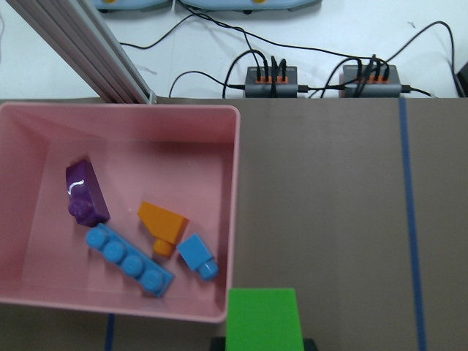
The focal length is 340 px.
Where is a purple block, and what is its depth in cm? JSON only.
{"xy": [86, 206], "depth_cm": 44.3}
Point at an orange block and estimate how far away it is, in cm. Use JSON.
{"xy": [166, 226], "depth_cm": 44.6}
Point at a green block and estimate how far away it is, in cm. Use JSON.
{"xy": [264, 322], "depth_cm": 14.9}
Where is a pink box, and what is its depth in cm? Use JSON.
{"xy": [168, 156], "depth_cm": 50.6}
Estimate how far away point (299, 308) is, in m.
0.432
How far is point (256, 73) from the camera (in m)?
0.623
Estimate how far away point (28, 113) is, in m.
0.462
